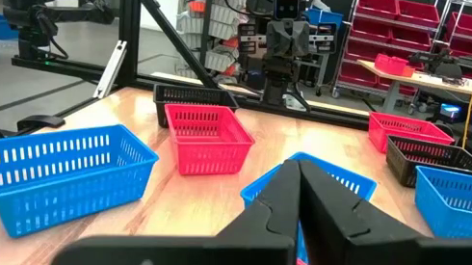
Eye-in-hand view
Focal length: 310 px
Would a move to the left bring the gripper in line with the red basket at (212, 154)? -> yep
How much more must the gripper move forward for its fingers to be level with the blue basket at (79, 159) (millimeters)? Number only. -> 247
Which way is the blue basket at (79, 159), left or right of the gripper jaws? -> left
With 100 mm more along my pointing direction, would I still be short of the red basket at (212, 154)? -> yep
